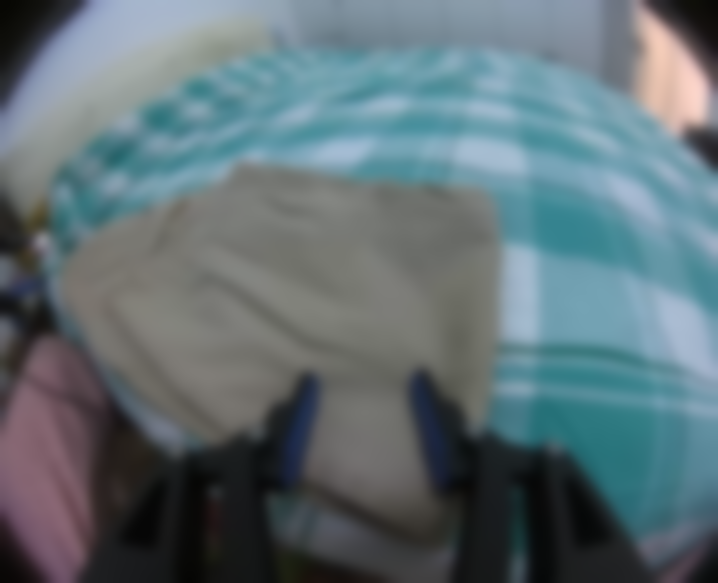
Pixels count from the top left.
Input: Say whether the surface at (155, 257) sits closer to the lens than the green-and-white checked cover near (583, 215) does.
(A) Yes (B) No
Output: B
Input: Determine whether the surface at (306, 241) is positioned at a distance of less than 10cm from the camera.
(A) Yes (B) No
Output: B
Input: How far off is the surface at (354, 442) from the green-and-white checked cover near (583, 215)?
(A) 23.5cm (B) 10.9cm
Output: A
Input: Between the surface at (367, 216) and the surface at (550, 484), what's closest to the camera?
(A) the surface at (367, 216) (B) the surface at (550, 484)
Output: B
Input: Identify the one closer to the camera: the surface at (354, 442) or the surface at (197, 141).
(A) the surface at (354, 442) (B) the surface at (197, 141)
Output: A
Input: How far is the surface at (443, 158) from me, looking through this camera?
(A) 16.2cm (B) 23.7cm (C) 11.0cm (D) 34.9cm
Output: B
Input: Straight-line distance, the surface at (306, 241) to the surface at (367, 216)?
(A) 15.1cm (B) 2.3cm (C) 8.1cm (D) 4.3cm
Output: D
